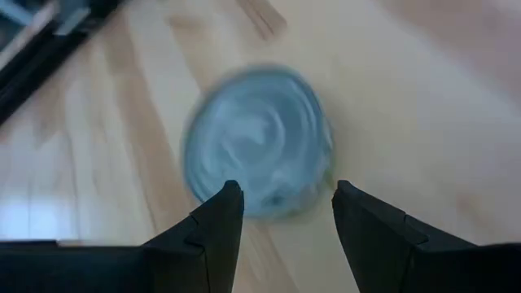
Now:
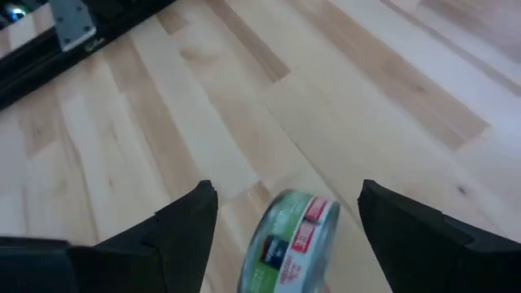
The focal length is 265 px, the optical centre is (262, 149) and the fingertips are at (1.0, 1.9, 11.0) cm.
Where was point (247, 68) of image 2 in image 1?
[236, 28]
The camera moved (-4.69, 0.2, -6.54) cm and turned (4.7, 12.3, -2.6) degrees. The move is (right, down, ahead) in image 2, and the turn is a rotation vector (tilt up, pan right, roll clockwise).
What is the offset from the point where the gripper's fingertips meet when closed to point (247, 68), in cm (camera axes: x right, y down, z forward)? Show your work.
Same point in image 1: (236, 28)
Lens distortion: small
Without the rotation = (236, 28) rotated by (-4.7, -12.3, 2.6) degrees = (184, 47)
Parallax in x = 184 - 247 = -63 px
Pixels from centre = 184 - 262 = -78 px
Depth = (focal length * move right - pixels from centre * move ahead) / parallax = (265 * (-4.69) - (-78) * (-6.54)) / (-63) = (-1242.85 - 510.12) / (-63) = -1752.97 / (-63) = 27.8 cm
Right of the camera = (x - centre x) * depth / focal length = (247 - 262) * 27.8 / 265 = -1.6 cm
Down from the camera = (y - centre y) * depth / focal length = (68 - 149) * 27.8 / 265 = -8.5 cm
Offset = (right, down, depth) - fingertips = (-1.6, -8.5, 27.8) - (1.0, 1.9, 11.0) = (-2.6, -10.4, 16.8) cm
Would closing now pinch that exact spot? no
